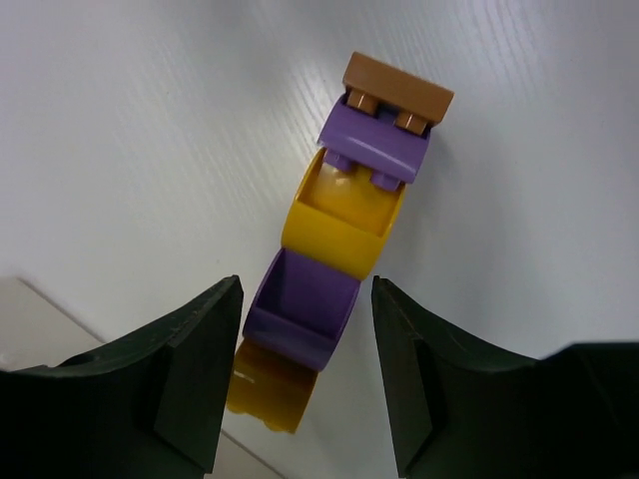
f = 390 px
Estimate depth: the spot at <419, 377>. Report lengths in millimeters.
Answer:
About 81mm
From where this photo was taken, how far away is the spot at <520, 24>, in millimeters?
Answer:
About 158mm
Camera-to-spot at <511, 430> range, in millimeters?
Answer:
About 50mm
Depth to the spot at <49, 357>, please. Report lengths in millimeters.
Answer:
About 192mm
How far into the scene is the spot at <373, 42>, counting from the camera, in millimeters?
Answer:
About 166mm
Next, the distance between the spot at <373, 42> and the spot at <49, 357>. Report lengths in millimeters.
Answer:
About 214mm
So how far away from us is the spot at <180, 48> in this picture, in millimeters?
Answer:
About 177mm
